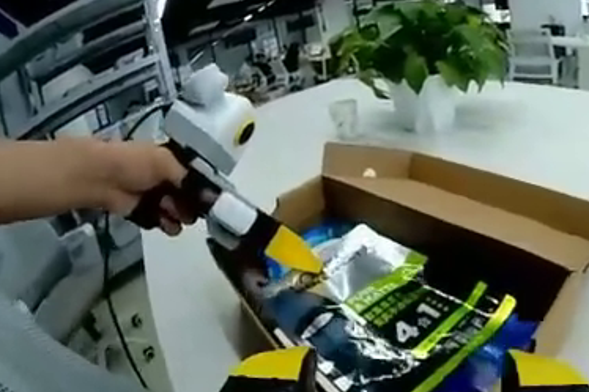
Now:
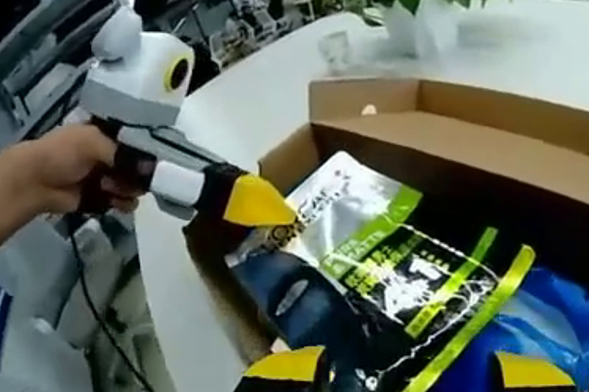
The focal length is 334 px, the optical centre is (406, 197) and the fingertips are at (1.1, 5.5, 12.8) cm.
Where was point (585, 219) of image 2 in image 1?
[516, 259]
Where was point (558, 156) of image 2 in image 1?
[514, 221]
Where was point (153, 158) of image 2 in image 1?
[218, 190]
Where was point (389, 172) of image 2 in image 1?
[379, 221]
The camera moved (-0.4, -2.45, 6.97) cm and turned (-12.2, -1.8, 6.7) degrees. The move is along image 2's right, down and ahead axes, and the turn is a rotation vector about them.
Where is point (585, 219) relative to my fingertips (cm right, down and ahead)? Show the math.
Match in image 1: (516, 259)
Lens distortion: too large to triangulate
Depth by eye ≈ 14.8 cm
Right of the camera ≈ 8.8 cm
Down from the camera ≈ 1.1 cm
From the fingertips = (right, down, depth) − fingertips = (8.8, 1.1, 14.8) − (1.1, 5.5, 12.8) = (7.7, -4.4, 2.0) cm
If I closed now, would that point be between the fingertips? no
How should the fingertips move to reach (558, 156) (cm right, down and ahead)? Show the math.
Match in image 1: (514, 221)
Lens distortion: too large to triangulate
Depth by eye ≈ 25.1 cm
Right of the camera ≈ 12.4 cm
Down from the camera ≈ -3.3 cm
From the fingertips = (right, down, depth) − fingertips = (12.4, -3.3, 25.1) − (1.1, 5.5, 12.8) = (11.3, -8.8, 12.3) cm
If I closed now, would that point be between the fingertips? no
